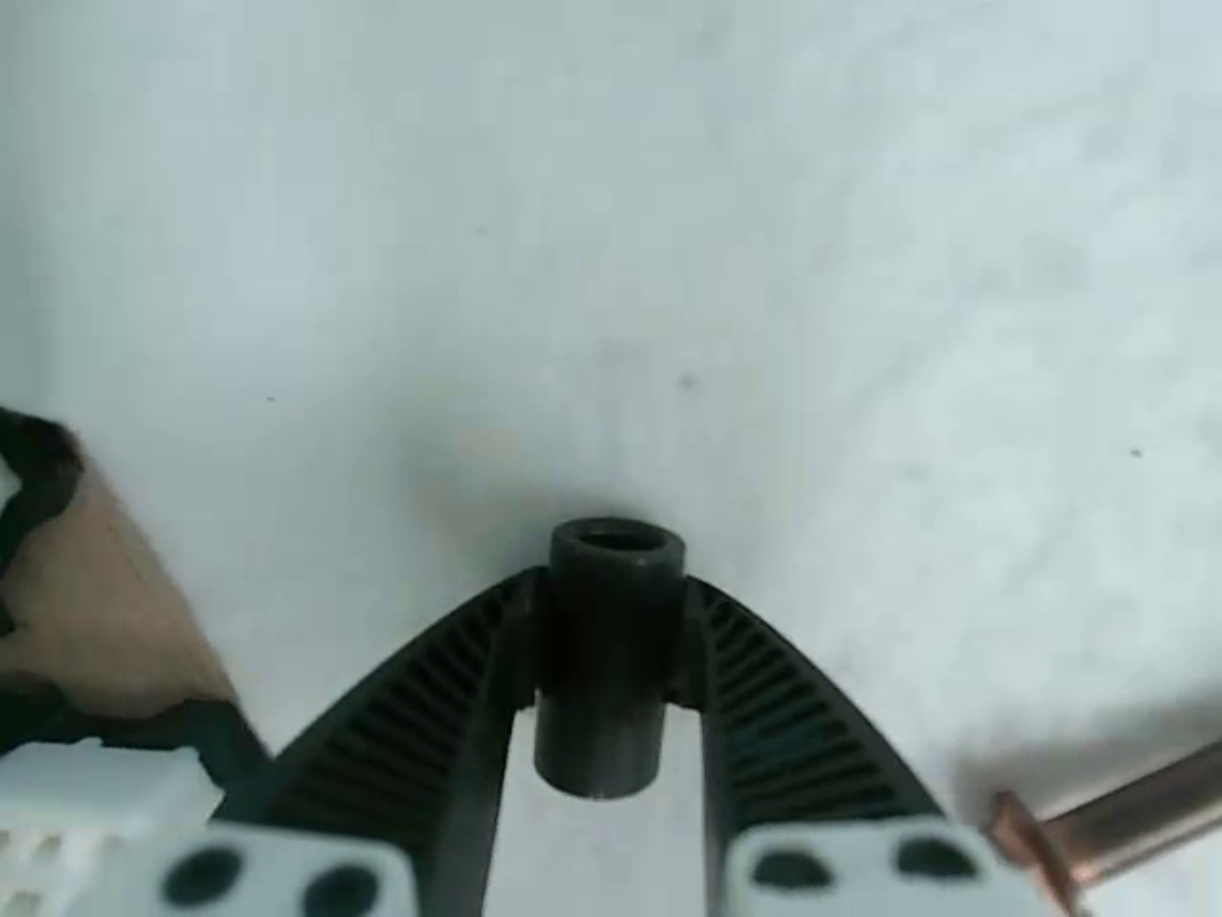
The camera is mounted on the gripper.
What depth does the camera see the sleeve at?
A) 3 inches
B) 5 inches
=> B
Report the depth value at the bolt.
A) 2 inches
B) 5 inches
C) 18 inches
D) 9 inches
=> B
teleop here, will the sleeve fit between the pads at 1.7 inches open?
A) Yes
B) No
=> A
